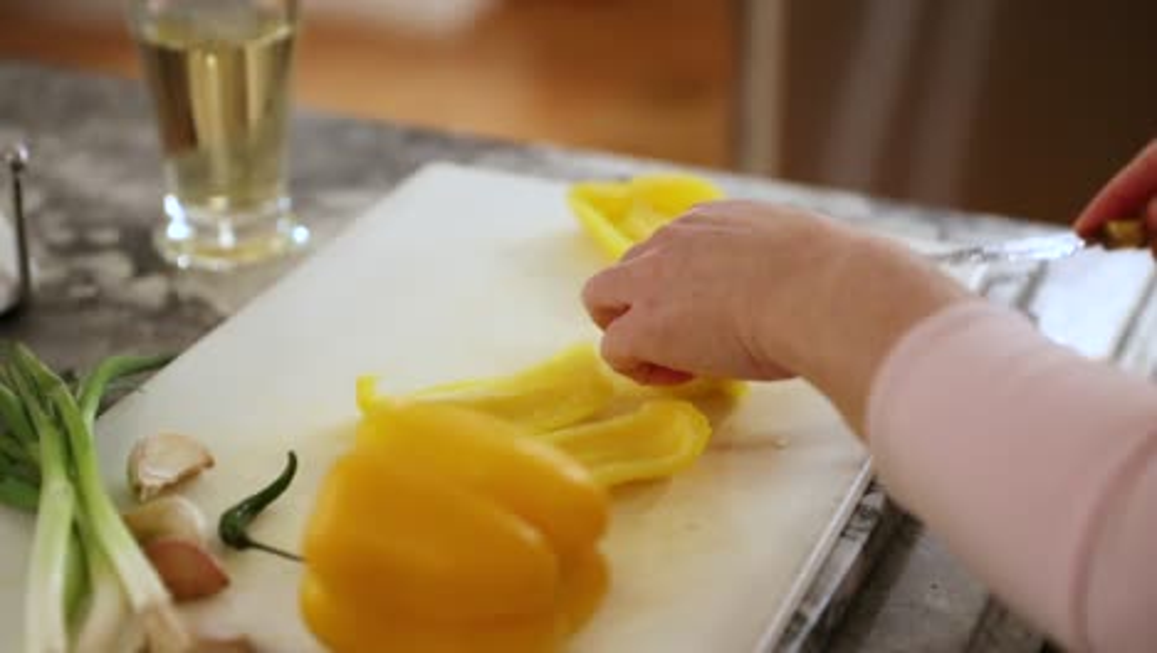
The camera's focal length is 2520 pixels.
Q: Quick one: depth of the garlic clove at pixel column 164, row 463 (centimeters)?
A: Approximately 79.5 cm.
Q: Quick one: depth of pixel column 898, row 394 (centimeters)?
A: Approximately 70.5 cm.
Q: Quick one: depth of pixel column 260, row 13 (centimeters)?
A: Approximately 97.3 cm.
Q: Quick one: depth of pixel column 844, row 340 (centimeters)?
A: Approximately 72.9 cm.
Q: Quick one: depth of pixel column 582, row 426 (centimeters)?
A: Approximately 81.4 cm.
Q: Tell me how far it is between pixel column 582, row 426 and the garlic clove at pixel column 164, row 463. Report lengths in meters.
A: Approximately 0.134 m.
